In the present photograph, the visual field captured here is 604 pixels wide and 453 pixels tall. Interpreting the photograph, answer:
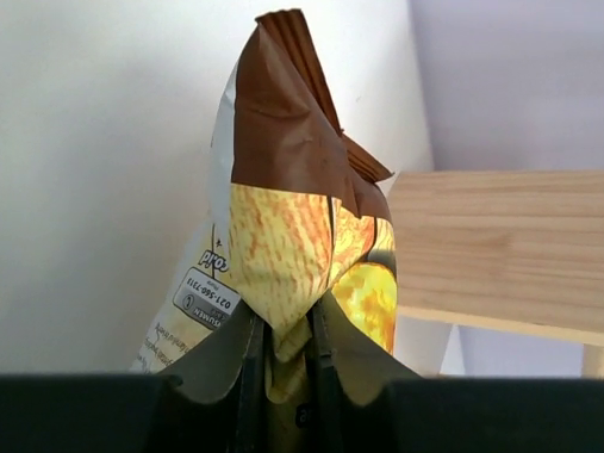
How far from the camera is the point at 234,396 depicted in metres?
0.062

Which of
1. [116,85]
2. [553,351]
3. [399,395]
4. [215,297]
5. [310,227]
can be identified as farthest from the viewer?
[553,351]

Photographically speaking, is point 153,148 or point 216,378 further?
point 153,148

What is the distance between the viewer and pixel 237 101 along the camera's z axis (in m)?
0.106

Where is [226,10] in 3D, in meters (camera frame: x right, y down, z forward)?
(-0.043, -0.124, 0.267)

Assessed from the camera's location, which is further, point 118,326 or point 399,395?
point 118,326

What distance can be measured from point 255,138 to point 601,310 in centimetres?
31.7

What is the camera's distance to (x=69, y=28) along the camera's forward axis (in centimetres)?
18.5

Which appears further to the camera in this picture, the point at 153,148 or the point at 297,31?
the point at 153,148

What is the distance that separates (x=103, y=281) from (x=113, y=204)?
35 millimetres

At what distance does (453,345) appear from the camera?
2.776 feet

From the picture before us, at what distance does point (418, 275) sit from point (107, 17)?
0.299 meters

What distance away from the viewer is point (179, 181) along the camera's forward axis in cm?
24.1

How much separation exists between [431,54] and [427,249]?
27.6 centimetres

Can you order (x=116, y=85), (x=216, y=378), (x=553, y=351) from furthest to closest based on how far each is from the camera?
(x=553, y=351) → (x=116, y=85) → (x=216, y=378)

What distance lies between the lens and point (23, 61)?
170 millimetres

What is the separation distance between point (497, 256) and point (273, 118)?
1.090 feet

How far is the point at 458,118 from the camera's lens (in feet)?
1.988

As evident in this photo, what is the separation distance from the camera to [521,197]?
435 mm

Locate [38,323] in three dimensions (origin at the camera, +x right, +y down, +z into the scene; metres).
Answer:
(-0.104, 0.038, 0.180)

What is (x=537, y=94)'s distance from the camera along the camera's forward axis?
0.547m

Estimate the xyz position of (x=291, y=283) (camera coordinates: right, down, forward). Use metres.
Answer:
(-0.002, 0.013, 0.102)

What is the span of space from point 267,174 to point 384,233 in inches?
2.53
